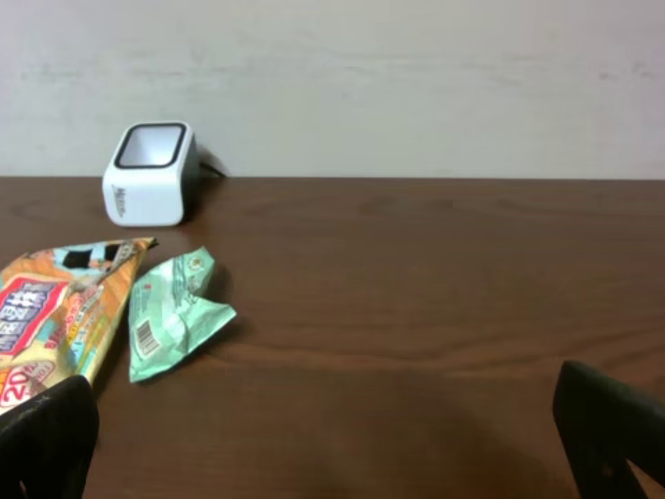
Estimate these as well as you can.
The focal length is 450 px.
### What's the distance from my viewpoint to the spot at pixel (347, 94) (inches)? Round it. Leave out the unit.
22

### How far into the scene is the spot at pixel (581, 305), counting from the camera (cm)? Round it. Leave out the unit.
37

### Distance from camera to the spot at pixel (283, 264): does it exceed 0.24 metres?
Yep

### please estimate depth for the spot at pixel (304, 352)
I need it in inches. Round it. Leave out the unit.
13

